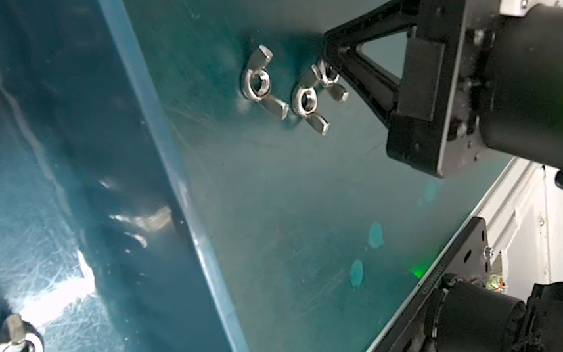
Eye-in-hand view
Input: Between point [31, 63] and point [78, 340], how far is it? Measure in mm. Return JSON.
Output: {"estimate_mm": 92}
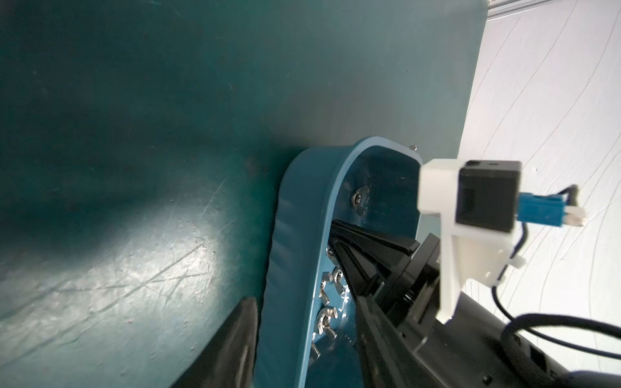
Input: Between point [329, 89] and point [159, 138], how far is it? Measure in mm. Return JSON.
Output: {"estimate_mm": 140}
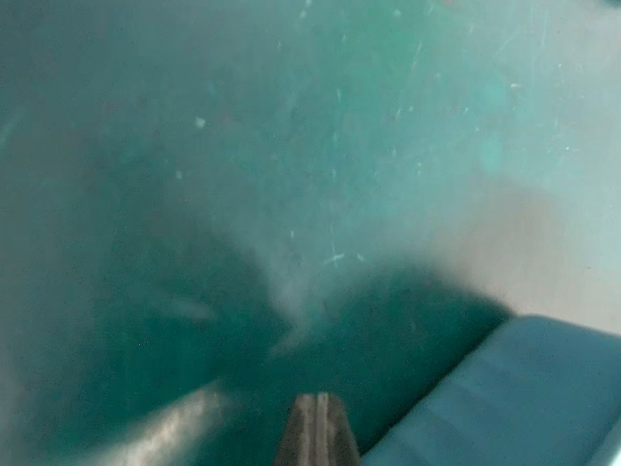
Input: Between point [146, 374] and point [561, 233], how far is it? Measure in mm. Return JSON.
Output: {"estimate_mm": 197}
